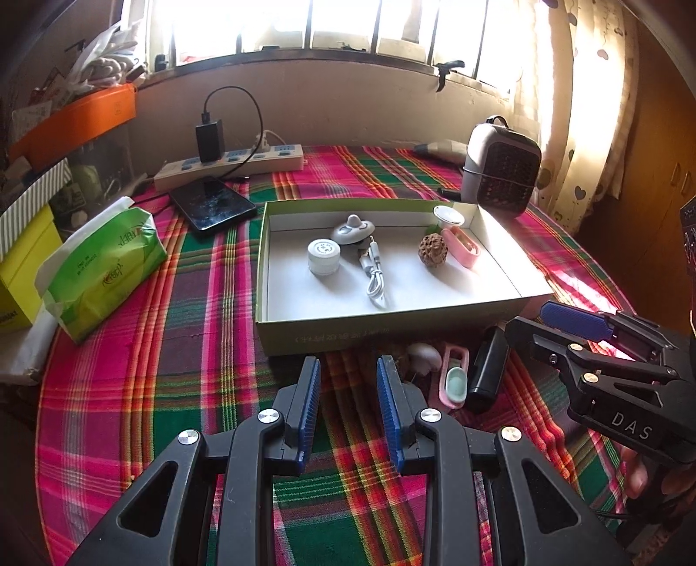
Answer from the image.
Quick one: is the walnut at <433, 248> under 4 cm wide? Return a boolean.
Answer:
True
